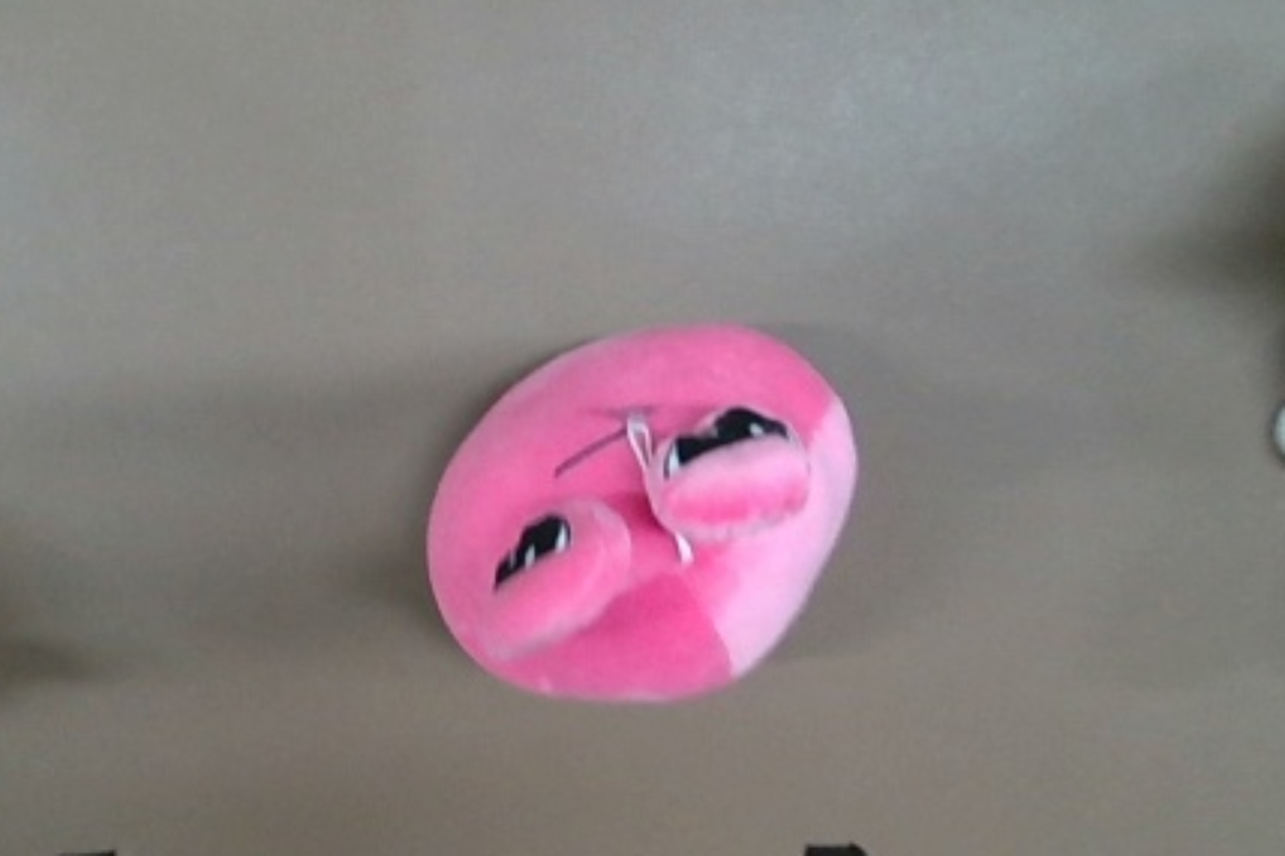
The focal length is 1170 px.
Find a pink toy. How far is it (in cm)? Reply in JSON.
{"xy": [637, 515], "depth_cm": 41.6}
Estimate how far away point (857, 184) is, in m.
0.529
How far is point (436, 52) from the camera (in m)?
0.535
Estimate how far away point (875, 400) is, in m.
0.548
